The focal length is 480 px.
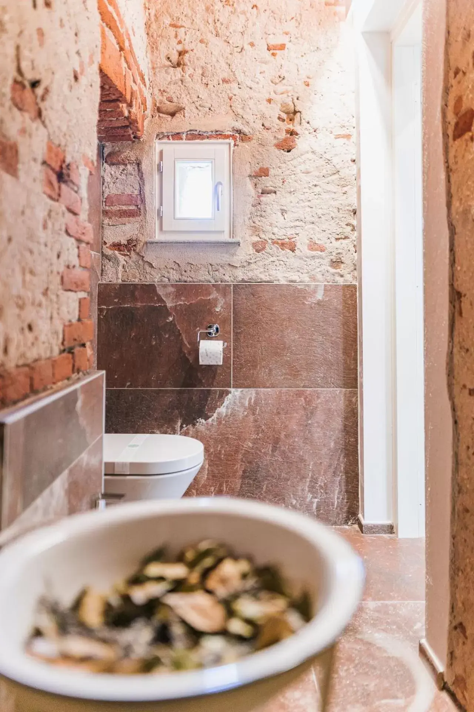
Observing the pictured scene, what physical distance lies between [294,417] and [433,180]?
1.31 m

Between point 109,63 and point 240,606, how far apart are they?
182 centimetres

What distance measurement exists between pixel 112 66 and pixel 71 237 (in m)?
1.02

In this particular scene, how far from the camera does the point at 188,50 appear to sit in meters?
2.32

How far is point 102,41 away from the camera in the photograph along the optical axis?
165 centimetres

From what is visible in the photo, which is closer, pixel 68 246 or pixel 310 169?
pixel 68 246

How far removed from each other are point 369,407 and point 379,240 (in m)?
0.78

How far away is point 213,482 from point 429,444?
122 centimetres

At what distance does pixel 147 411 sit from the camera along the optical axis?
2328 millimetres

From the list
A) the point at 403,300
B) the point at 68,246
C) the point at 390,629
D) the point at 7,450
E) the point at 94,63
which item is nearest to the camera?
the point at 7,450

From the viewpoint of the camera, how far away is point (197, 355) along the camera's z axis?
2.33 meters

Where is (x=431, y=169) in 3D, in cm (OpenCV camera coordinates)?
(53, -51, 132)

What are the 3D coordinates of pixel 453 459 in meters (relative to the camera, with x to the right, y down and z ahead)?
(0.54, 0.26, 1.21)

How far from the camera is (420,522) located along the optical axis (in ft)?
7.29

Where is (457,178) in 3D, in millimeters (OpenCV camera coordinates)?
(540, -433, 1182)

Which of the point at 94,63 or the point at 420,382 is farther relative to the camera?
the point at 420,382

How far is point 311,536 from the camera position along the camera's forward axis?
21.0 inches

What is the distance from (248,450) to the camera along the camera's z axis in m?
2.33

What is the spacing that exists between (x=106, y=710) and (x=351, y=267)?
222cm

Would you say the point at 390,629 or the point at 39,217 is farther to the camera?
the point at 390,629

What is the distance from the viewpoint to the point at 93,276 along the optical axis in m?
2.28

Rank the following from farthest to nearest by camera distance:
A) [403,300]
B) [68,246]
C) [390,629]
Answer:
[403,300] → [390,629] → [68,246]

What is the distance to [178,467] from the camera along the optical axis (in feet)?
5.33
